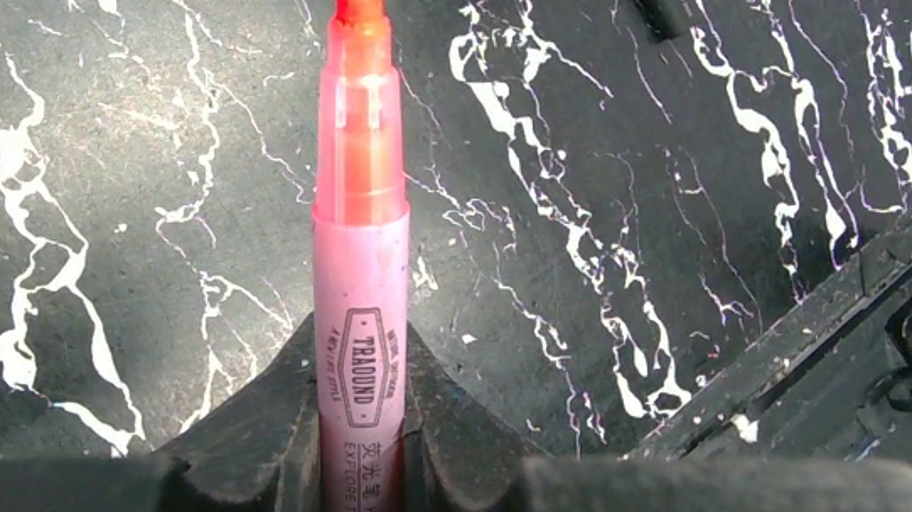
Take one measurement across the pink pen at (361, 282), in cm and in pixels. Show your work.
Real size ≈ 1.1 cm
Endpoints: (314, 282), (407, 282)
Apparent size = 407 − 314 = 93 px
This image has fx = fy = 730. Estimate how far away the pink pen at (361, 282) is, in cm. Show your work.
Distance = focal length × real size ÷ apparent size = 730 × 1.1 ÷ 93 = 8.6 cm
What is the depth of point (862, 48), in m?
0.43
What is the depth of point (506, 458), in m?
0.08
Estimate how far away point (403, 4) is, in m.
0.31
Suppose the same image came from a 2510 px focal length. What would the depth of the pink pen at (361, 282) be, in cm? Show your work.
Distance = focal length × real size ÷ apparent size = 2510 × 1.1 ÷ 93 = 29.7 cm
